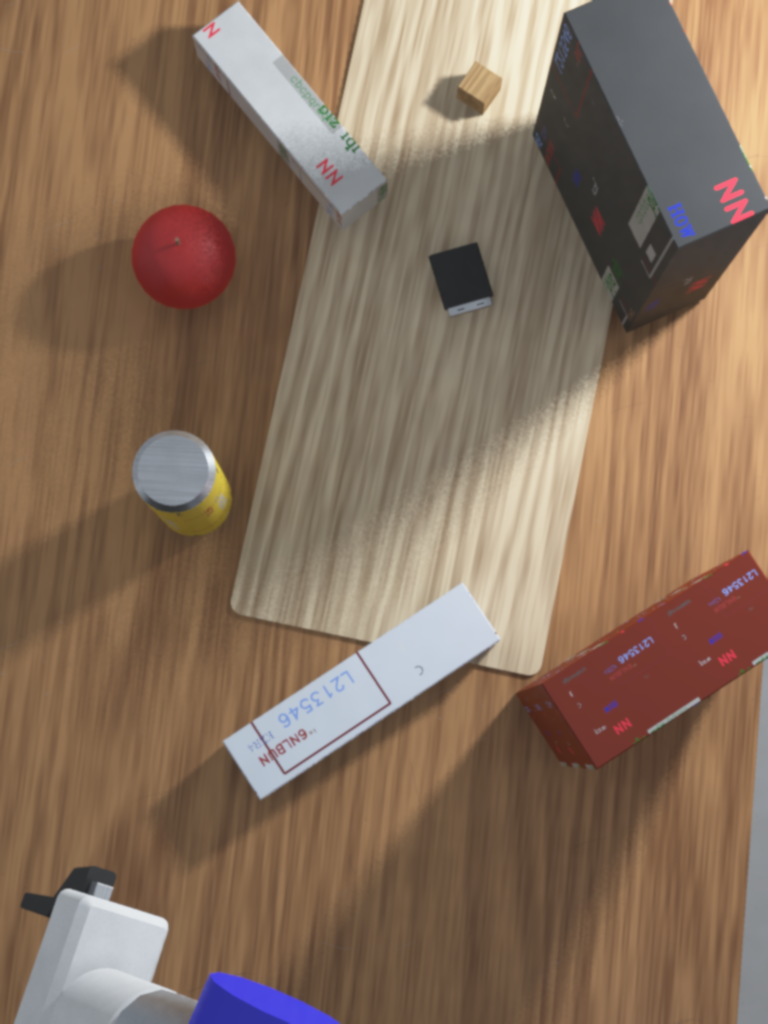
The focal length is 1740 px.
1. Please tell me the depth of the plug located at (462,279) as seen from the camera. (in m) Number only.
1.25
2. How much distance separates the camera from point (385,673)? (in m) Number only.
1.19
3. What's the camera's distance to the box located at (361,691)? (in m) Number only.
1.18
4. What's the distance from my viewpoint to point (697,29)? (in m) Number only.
1.29
